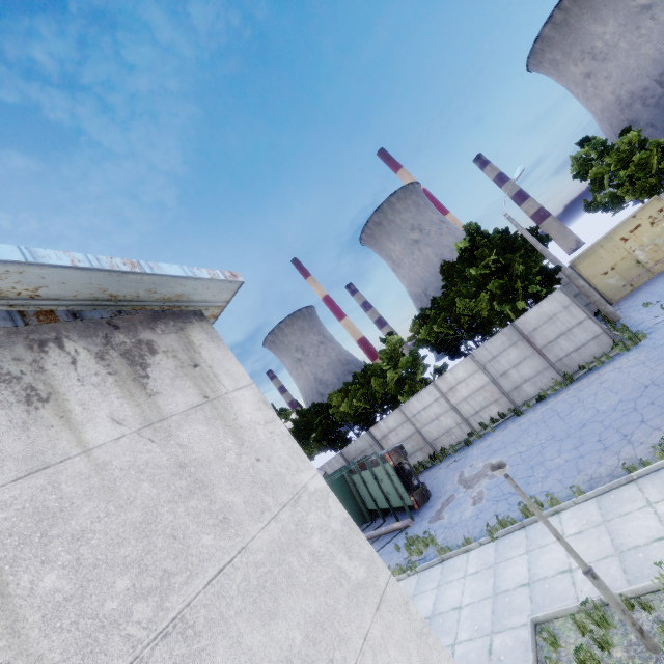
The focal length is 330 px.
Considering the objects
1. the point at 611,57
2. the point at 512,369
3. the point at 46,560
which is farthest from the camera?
the point at 611,57

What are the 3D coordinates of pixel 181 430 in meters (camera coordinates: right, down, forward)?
(-1.48, 0.96, 3.26)

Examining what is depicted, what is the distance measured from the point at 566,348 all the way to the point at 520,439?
564 cm

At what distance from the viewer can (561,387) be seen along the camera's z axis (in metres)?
16.1

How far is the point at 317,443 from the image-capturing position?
31391 mm

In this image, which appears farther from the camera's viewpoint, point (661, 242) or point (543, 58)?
point (543, 58)

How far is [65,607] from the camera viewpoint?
2.02m

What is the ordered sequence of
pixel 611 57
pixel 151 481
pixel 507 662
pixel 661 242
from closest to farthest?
pixel 151 481, pixel 507 662, pixel 661 242, pixel 611 57

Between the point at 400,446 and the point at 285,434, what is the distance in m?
13.8

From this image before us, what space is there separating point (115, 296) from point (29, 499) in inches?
78.9

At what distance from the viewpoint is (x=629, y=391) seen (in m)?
11.7

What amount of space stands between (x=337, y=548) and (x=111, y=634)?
2097 mm

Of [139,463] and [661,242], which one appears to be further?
[661,242]

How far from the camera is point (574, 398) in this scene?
46.8 feet

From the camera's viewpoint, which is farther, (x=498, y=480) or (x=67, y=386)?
(x=498, y=480)

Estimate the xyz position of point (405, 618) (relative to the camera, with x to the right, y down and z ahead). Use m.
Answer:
(0.77, 3.04, 3.51)

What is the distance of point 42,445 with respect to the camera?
2.46 metres

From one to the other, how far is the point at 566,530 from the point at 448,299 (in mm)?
17344

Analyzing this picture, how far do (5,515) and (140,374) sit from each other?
4.81ft

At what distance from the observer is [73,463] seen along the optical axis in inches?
99.2

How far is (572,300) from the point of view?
16250 mm

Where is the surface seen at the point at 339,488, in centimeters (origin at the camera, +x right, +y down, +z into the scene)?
(46, 927, 1972)

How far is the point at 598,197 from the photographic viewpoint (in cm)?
3338
